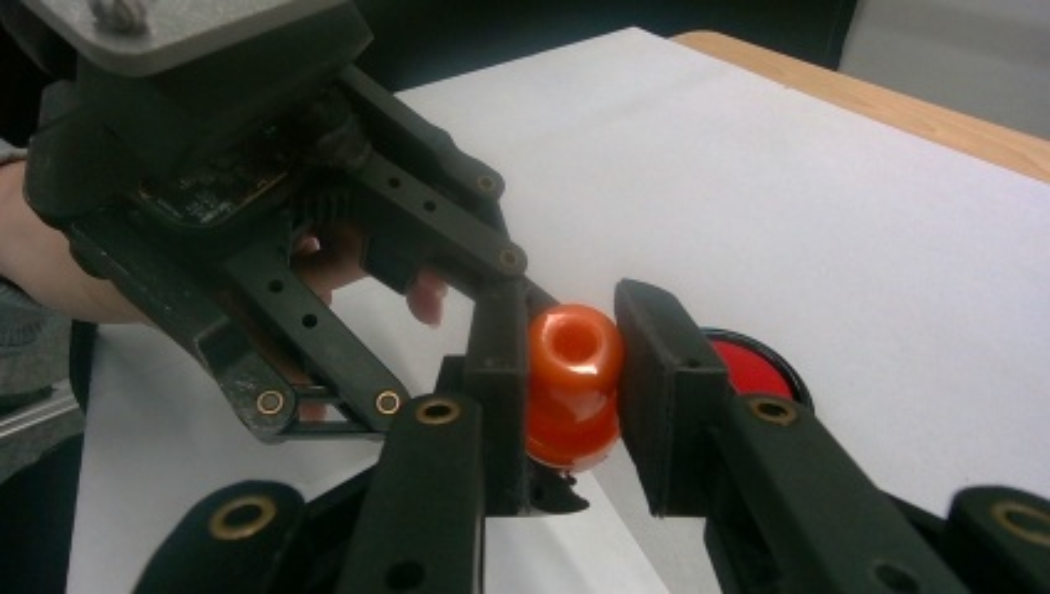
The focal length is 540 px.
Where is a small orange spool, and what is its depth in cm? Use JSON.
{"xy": [573, 337], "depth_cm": 9.6}
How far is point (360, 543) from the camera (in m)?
0.049
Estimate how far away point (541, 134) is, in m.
0.398
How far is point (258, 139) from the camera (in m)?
0.114
